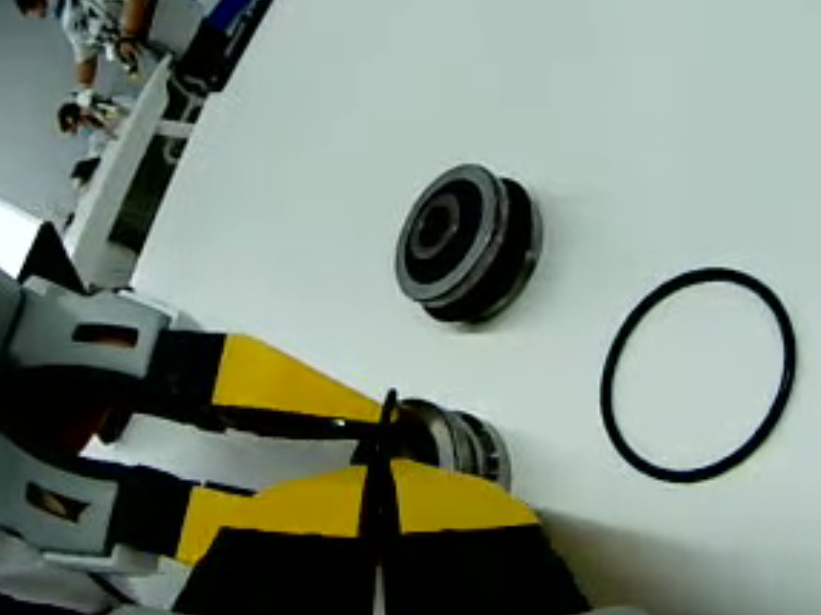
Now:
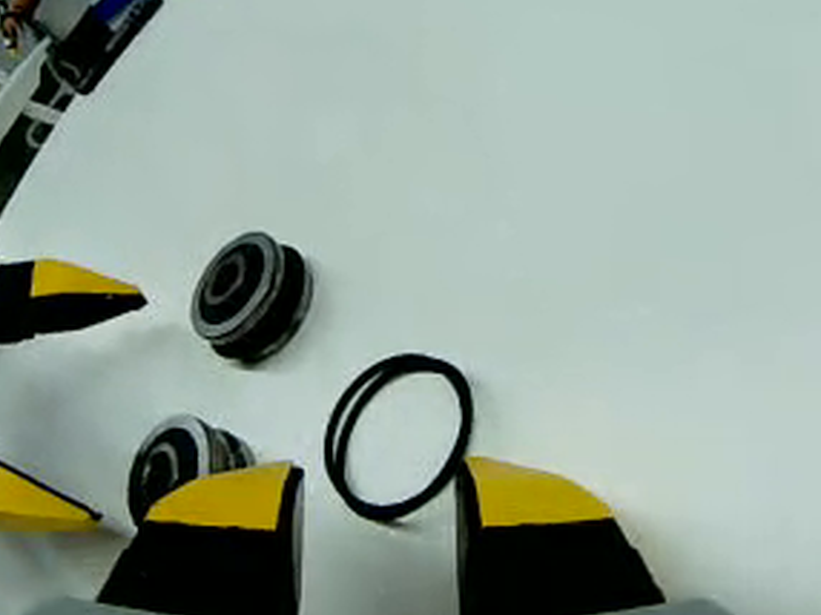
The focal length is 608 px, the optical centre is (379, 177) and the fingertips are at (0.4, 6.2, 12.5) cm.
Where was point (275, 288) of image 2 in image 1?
[501, 226]
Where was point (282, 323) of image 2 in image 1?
[514, 266]
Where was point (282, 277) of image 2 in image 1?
[508, 211]
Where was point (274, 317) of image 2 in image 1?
[503, 261]
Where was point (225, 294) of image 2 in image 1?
[438, 245]
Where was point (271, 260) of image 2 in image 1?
[490, 194]
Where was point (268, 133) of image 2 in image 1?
[441, 64]
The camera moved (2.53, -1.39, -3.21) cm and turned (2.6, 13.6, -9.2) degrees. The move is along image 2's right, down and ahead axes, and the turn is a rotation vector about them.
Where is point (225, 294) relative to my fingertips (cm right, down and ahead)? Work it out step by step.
In image 1: (438, 245)
Lens distortion: too large to triangulate
Depth ≈ 19.1 cm
Right of the camera ≈ -5.0 cm
Down from the camera ≈ 3.8 cm
From the fingertips = (right, down, depth) - fingertips = (-5.0, 3.8, 19.1) - (0.4, 6.2, 12.5) = (-5.4, -2.4, 6.6) cm
Is that point where the fingertips would close? no
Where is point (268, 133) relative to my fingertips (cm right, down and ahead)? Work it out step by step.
In image 1: (441, 64)
Lens distortion: small
Corrected for the turn = (441, 64) rotated by (-2.6, -13.6, 9.2) degrees = (312, 92)
Shift in x = 312 - 268 = 44 px
Pixels from centre = 312 - 379 = -67 px
Depth = (focal length · move right - pixels from centre · move ahead) / shift = (608 · 2.53 - (-67) · (-3.21)) / 44 = (1538.24 - 215.07) / 44 = 1323.17 / 44 = 30.1 cm
Right of the camera = (x - centre x) · depth / focal length = (268 - 379) · 30.1 / 608 = -5.5 cm
Down from the camera = (y - centre y) · depth / focal length = (133 - 177) · 30.1 / 608 = -2.2 cm
From the fingertips = (right, down, depth) - fingertips = (-5.5, -2.2, 30.1) - (0.4, 6.2, 12.5) = (-5.9, -8.4, 17.6) cm
Is that point where the fingertips would close? no
